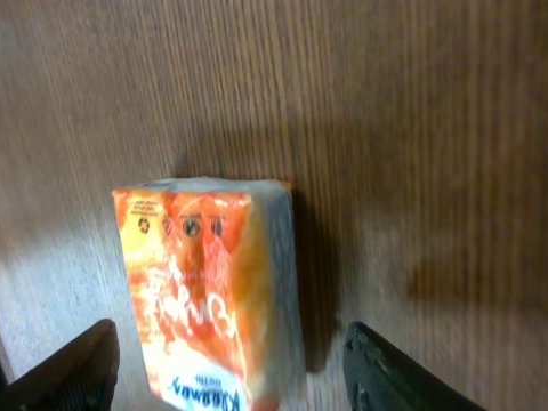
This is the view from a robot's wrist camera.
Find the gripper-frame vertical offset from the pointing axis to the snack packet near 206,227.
In the gripper's own frame, the vertical correction needed to align with the snack packet near 206,227 is 2.7 centimetres up.
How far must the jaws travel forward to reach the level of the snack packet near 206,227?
For the fingertips to be even with the snack packet near 206,227, the arm must advance 1.0 centimetres.
